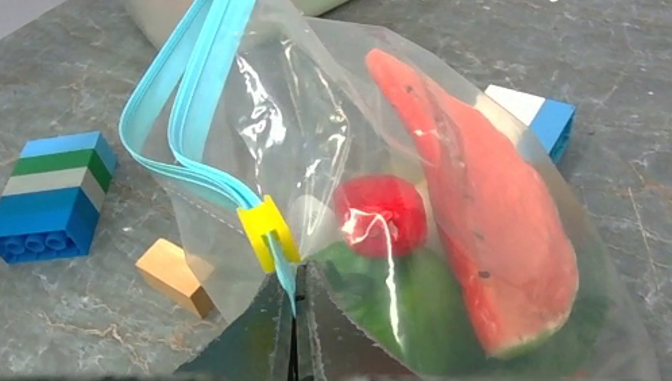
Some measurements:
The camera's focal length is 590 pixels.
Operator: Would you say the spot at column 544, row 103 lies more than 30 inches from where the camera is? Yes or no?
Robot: no
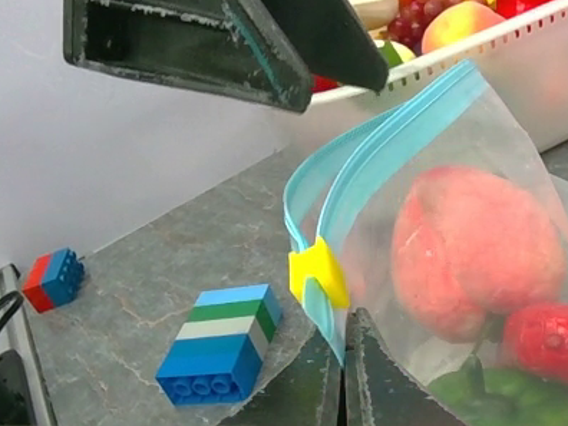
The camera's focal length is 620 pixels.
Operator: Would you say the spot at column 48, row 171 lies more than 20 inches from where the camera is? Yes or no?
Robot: yes
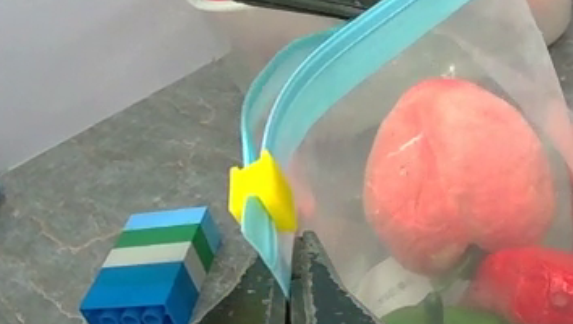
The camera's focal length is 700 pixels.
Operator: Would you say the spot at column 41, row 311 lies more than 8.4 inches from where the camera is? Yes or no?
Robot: yes
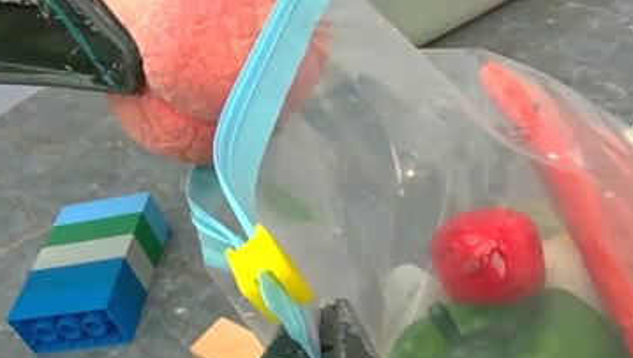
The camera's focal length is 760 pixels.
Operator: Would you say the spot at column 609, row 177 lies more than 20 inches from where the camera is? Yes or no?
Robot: no
